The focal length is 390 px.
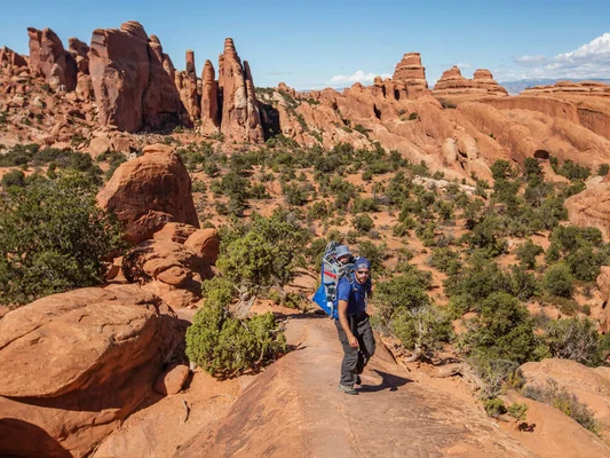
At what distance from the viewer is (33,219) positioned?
11.2m

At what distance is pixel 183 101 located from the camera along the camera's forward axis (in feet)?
205

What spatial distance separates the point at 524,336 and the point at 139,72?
191 feet

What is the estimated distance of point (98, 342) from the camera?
661cm

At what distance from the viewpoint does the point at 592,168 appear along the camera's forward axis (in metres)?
43.6

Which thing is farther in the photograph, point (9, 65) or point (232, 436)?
point (9, 65)

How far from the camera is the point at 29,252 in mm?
10941

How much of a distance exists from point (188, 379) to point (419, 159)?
162 feet

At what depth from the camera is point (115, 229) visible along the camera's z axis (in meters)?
12.7

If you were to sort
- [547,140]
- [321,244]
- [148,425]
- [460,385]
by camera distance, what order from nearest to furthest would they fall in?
[148,425], [460,385], [321,244], [547,140]

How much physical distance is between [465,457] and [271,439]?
7.33 feet

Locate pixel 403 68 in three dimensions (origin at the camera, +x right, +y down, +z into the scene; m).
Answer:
(19.42, -31.69, 76.61)

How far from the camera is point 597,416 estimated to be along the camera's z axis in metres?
9.60

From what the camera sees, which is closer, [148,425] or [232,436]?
[232,436]

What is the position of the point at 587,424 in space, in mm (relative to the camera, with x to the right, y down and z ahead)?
(6201, 4278, 8472)

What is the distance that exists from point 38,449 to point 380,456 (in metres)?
5.34

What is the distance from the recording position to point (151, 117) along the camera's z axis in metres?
58.6

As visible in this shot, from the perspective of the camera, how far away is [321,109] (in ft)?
213

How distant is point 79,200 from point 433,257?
19490mm

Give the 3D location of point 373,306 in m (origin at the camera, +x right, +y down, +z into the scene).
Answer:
(2.98, 3.35, 16.88)

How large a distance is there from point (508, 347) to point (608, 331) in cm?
580

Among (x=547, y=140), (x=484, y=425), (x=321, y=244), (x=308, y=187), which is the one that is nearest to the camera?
(x=484, y=425)

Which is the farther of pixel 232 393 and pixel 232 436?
pixel 232 393
